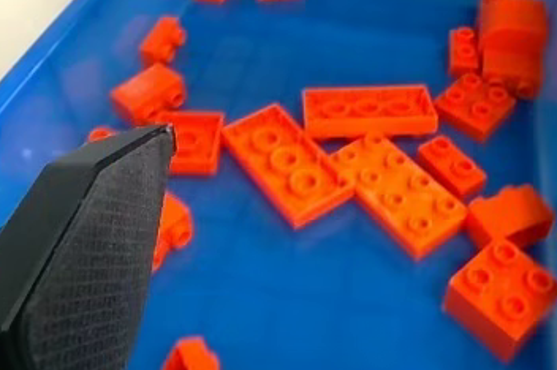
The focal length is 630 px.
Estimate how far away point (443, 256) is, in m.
0.246
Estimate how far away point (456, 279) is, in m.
0.221
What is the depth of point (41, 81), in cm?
24.5
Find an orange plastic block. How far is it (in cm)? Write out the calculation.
Location: (284, 160)
Edge pixels: (259, 185), (312, 140)
Span in the image = sqrt((312 - 259)**2 + (185 - 140)**2) = 70 px
Physical span ~ 3.1 cm
Depth = focal length * physical span / span in the image = 630 * 3.1 / 70 = 27.9 cm
